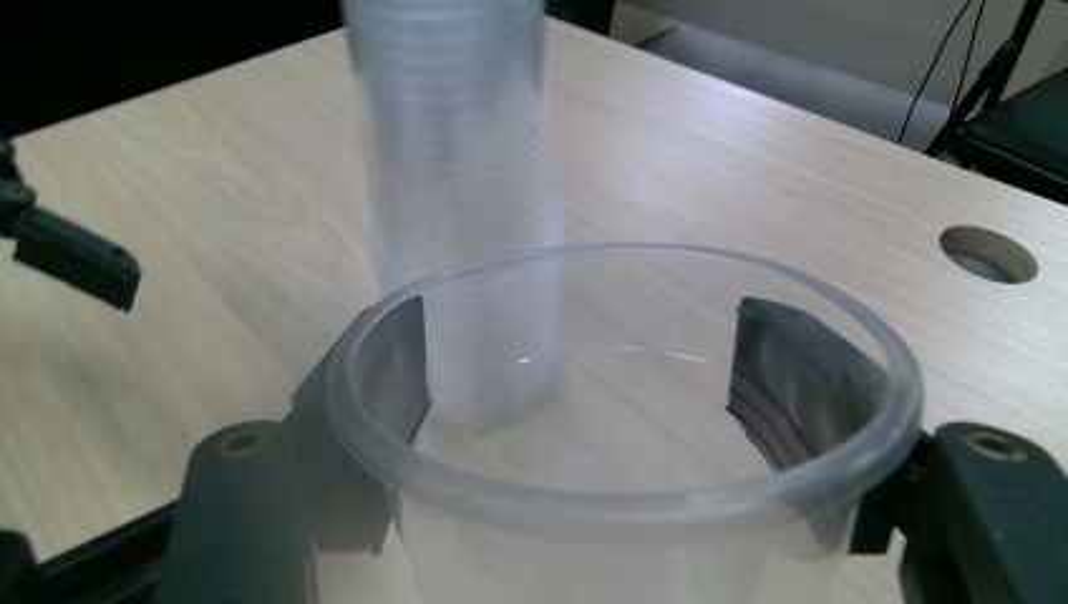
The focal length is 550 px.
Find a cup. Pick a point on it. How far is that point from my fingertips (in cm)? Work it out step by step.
Where the fingertips would meet: pixel (576, 333), depth ≈ 11.2 cm
Cup: pixel (633, 514), depth ≈ 5.7 cm
Ahead = object depth − fingertip depth = 5.7 − 11.2 = -5.5 cm
Right of the fingertips ≈ 0.2 cm
Down from the fingertips ≈ 1.6 cm
Straight-line distance = √(ahead² + right² + down²) = √((-5.5)² + 0.2² + 1.6²) = 5.7 cm
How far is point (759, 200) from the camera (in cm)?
35.4
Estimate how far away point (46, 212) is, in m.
0.19
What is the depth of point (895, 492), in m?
0.07
